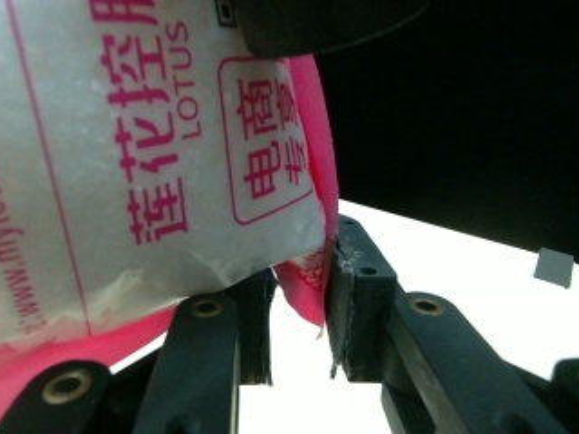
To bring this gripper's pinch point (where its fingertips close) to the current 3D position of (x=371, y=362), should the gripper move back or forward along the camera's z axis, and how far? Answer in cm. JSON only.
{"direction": "back", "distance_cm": 3.2}

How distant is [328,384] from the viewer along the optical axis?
189 mm

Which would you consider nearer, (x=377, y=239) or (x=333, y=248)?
(x=333, y=248)

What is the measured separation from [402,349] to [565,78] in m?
0.378

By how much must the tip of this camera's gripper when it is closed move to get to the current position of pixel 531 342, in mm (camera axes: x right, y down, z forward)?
(124, 58, 99)

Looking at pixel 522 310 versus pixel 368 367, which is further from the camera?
pixel 522 310

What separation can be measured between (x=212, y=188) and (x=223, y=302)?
2.2 cm

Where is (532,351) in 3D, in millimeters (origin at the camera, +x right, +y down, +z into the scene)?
(123, 69, 208)

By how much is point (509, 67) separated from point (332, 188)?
35.3 centimetres

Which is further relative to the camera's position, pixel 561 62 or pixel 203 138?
pixel 561 62

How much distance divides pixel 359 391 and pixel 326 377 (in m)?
0.016

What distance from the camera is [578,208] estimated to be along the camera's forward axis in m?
0.378

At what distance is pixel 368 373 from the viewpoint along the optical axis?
0.083 metres

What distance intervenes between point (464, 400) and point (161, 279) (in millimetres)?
50

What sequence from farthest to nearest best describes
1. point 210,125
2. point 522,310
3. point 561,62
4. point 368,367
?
point 561,62
point 522,310
point 368,367
point 210,125

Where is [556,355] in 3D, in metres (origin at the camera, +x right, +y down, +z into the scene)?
(0.133, 0.069, 0.206)

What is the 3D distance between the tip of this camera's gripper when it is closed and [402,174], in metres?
0.340

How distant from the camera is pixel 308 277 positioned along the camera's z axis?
3.51 inches

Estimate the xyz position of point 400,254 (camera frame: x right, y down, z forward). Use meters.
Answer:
(0.076, 0.026, 0.277)

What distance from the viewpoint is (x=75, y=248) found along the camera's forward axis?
5.8 cm

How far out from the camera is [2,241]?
5.3 cm

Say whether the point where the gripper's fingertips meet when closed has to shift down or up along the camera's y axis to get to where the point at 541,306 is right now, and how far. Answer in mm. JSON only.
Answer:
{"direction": "down", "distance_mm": 43}

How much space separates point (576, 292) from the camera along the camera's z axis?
0.243 m

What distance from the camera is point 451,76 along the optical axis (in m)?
0.379

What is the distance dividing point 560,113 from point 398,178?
147mm

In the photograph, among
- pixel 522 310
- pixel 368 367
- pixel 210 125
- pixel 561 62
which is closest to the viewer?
pixel 210 125

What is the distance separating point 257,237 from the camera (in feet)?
0.246
